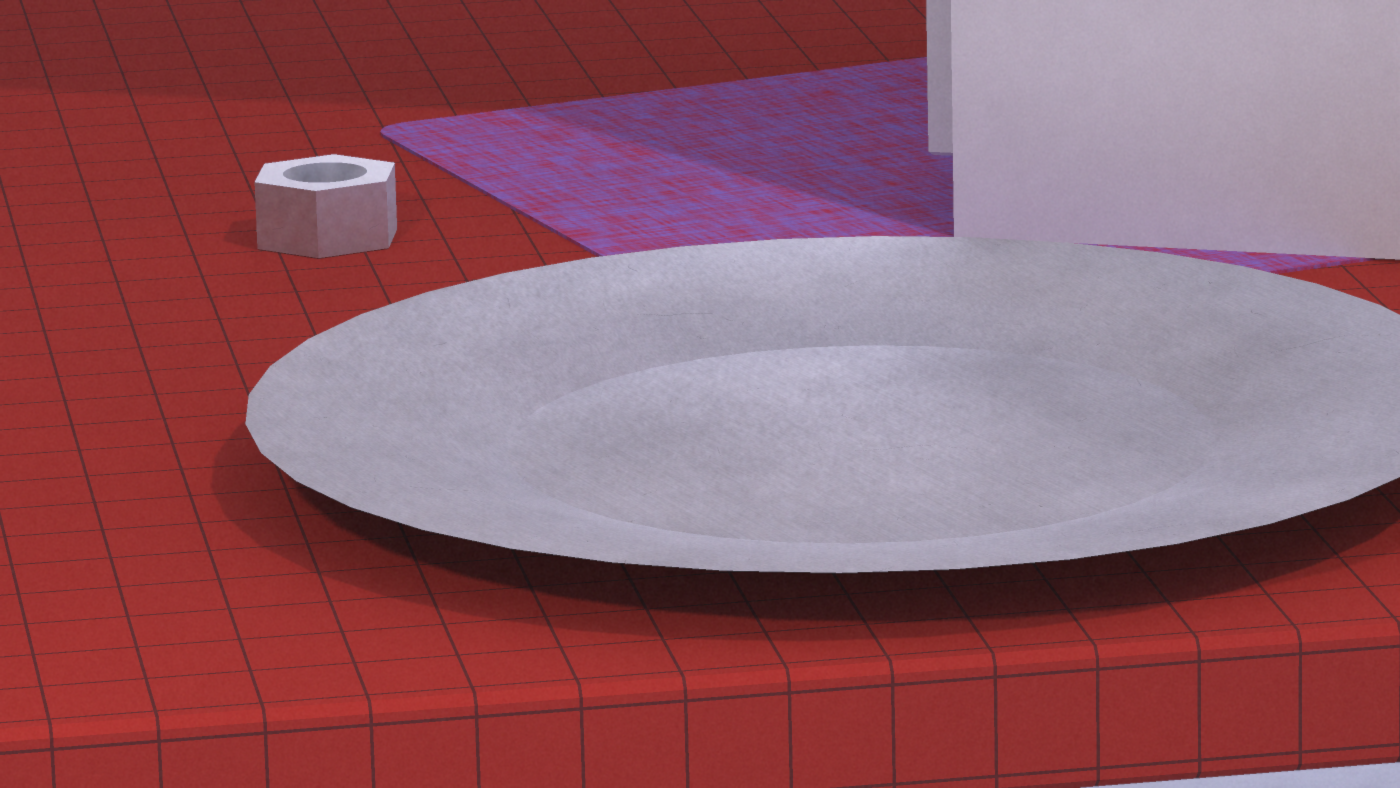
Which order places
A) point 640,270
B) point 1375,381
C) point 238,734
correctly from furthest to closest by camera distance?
point 640,270 > point 1375,381 > point 238,734

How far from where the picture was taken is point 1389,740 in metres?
1.298

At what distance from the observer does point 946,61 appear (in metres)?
1.600

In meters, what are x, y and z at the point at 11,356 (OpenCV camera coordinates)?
(-0.158, -0.009, 1.508)

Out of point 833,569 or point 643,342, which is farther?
point 643,342

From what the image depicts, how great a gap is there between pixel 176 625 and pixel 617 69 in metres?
0.492

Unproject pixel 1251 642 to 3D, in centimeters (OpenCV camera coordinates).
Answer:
(10.8, 4.9, 128.8)

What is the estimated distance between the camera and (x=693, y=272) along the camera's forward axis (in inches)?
59.50

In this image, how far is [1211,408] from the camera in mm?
1423

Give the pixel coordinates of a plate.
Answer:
(846, 404)

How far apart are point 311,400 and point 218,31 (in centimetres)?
43.5

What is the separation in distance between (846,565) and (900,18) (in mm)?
561

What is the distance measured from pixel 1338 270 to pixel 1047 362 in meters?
0.119

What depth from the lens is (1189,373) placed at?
4.739 feet

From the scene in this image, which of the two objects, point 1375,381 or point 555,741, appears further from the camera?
point 1375,381

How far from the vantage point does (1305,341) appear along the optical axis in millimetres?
1446

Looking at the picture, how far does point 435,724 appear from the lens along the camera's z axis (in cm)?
126.3

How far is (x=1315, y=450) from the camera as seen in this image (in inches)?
53.83
